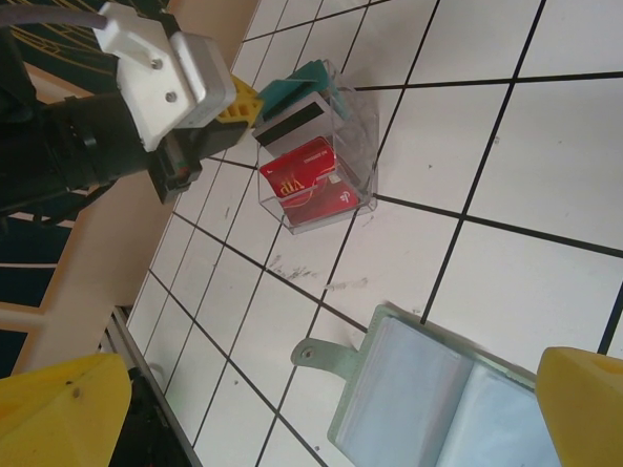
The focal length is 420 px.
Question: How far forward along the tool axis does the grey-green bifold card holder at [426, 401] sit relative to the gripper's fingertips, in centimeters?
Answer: 10.4 cm

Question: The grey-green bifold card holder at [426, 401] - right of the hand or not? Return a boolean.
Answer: True

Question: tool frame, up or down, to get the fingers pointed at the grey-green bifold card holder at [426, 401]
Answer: Down

